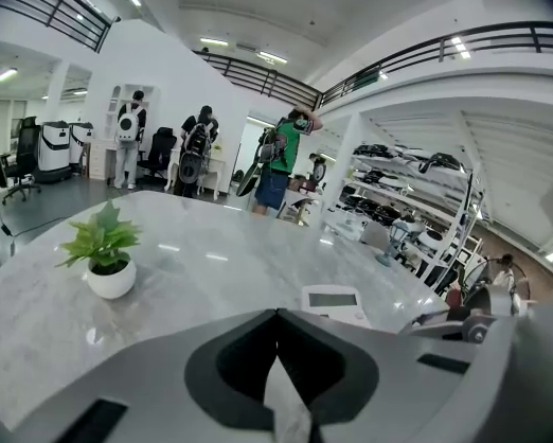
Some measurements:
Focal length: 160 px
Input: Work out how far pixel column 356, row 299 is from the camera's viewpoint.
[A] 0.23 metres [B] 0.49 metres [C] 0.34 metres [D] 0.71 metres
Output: [A]
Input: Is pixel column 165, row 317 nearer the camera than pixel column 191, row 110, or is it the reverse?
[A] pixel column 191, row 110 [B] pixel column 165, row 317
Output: [B]
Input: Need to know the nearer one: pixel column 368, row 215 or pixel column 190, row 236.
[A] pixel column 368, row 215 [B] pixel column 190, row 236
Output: [B]
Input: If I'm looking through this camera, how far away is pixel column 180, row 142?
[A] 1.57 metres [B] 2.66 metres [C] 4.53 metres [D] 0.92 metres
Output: [B]
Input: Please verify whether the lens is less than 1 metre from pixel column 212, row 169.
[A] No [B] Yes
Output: [A]
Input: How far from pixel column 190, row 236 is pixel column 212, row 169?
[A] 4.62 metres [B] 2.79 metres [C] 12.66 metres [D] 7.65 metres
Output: [B]
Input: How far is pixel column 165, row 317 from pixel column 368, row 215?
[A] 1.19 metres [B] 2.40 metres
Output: [B]
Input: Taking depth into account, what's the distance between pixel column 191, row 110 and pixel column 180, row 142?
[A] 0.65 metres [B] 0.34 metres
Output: [A]
